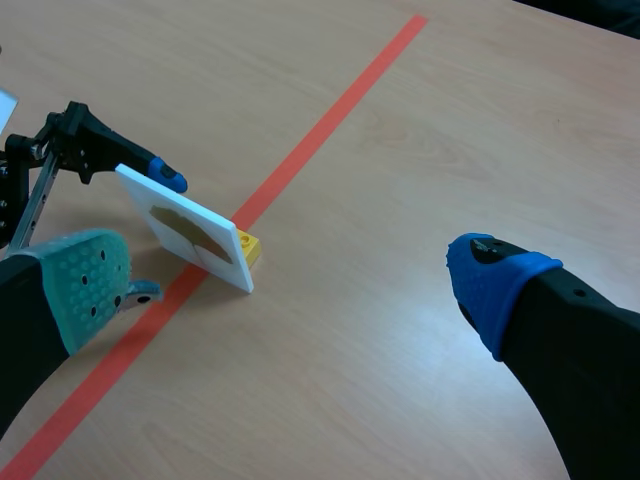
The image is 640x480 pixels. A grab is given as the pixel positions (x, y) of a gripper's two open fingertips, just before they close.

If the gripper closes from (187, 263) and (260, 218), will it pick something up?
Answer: Yes

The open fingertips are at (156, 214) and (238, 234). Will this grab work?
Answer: No

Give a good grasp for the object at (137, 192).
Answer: [[143, 243], [203, 184]]

